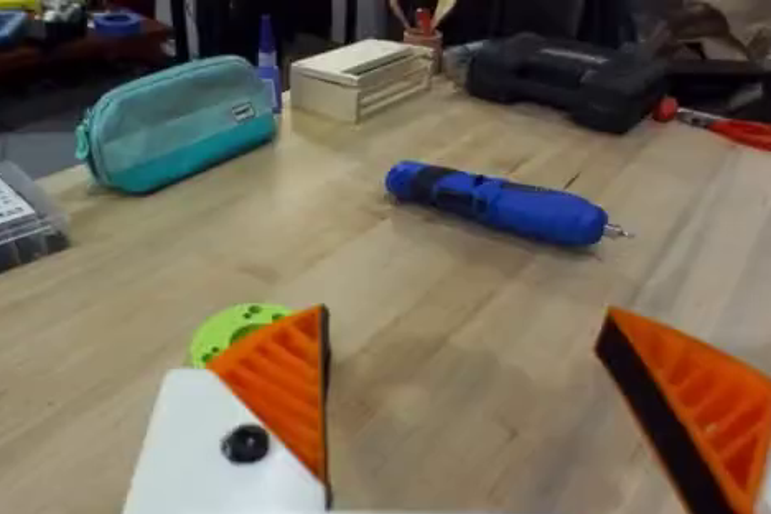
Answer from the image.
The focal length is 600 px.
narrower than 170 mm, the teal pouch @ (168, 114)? Yes.
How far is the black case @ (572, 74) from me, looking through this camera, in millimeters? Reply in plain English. The black case @ (572, 74) appears at a camera distance of 777 mm.
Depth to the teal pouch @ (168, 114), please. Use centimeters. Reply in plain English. In camera coordinates, the teal pouch @ (168, 114) has a depth of 61.5 cm.
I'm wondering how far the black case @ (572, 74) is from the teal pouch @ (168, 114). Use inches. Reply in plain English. As the crow flies, the teal pouch @ (168, 114) to the black case @ (572, 74) is 20.4 in.
